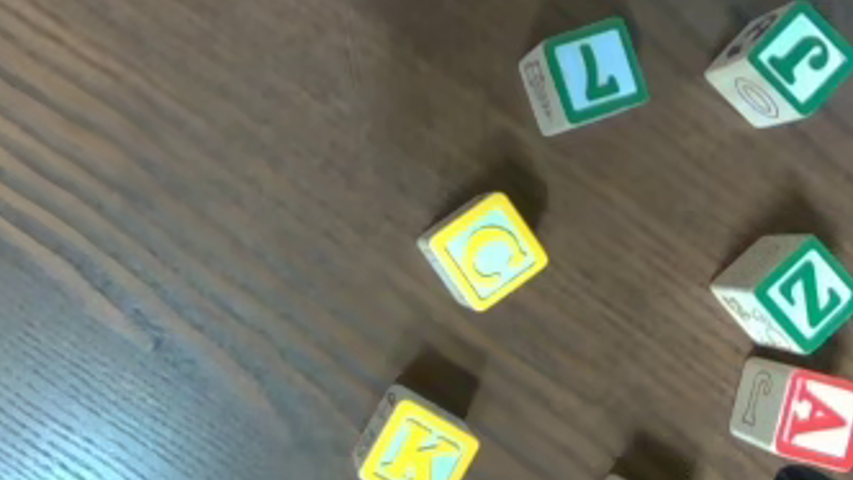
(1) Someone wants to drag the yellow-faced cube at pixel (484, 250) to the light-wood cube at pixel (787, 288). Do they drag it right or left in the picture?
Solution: right
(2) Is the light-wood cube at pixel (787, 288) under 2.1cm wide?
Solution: no
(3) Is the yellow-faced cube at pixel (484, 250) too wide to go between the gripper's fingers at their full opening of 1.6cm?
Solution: yes
